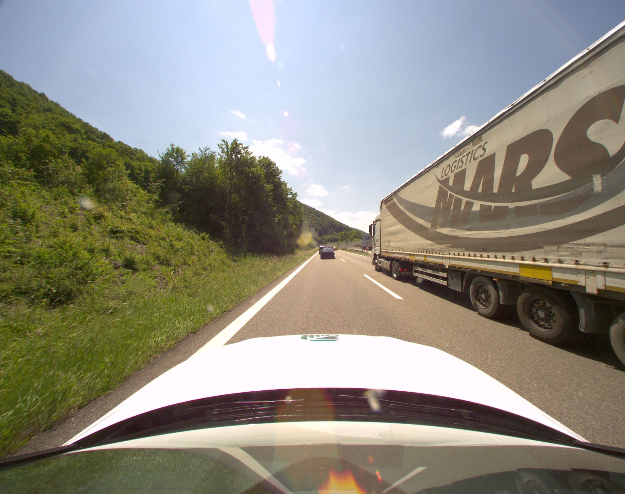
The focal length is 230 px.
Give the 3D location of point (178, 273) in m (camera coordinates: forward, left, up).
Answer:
(11.00, 6.51, -1.30)

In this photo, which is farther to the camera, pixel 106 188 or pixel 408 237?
pixel 106 188

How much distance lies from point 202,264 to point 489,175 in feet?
41.3

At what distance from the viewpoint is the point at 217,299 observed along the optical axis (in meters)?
6.17

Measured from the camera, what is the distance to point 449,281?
638cm

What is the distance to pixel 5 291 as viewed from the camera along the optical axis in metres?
5.04

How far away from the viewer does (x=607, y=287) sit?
9.20 feet

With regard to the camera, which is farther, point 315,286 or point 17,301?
point 315,286

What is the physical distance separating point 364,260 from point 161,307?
2145cm

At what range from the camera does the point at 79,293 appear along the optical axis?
19.8ft

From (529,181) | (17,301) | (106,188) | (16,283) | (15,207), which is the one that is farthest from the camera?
(106,188)

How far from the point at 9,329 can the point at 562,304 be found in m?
8.74

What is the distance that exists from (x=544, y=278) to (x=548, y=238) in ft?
1.95

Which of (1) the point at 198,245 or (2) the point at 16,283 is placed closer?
(2) the point at 16,283

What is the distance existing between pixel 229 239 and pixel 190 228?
4324mm

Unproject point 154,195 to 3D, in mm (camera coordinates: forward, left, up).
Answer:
(22001, 15304, 4624)

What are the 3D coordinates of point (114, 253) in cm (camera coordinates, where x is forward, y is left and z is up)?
(983, 851, -32)

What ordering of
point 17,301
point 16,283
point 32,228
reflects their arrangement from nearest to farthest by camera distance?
point 17,301 → point 16,283 → point 32,228

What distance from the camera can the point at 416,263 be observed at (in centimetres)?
846

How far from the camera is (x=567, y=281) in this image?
3225 mm

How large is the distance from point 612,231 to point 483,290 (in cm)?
252

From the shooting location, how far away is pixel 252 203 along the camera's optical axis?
25.6 metres

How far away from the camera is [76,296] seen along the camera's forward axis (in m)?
5.92
